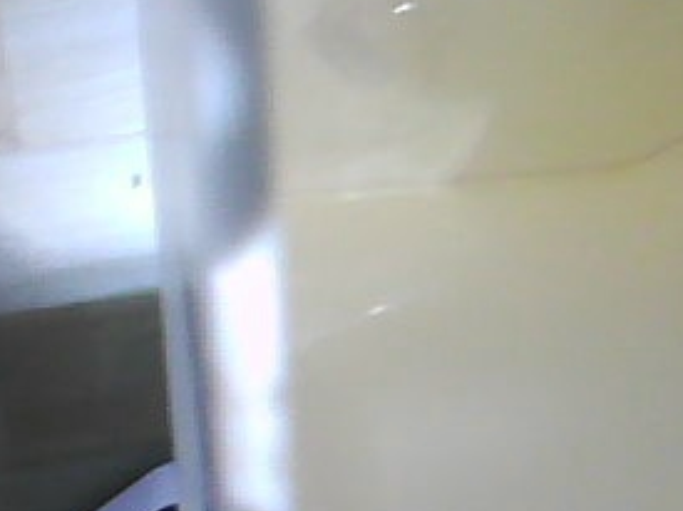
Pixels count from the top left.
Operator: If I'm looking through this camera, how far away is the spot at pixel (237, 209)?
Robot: About 10.6 centimeters.
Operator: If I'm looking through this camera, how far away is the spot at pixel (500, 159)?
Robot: About 51.0 centimeters.
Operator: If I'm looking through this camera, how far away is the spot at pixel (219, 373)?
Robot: About 10.2 centimeters.
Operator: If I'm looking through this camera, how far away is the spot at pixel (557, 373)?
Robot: About 35.0 centimeters.
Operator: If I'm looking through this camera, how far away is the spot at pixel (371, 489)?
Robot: About 29.5 centimeters.
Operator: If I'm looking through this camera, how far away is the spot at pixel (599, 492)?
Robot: About 29.8 centimeters.
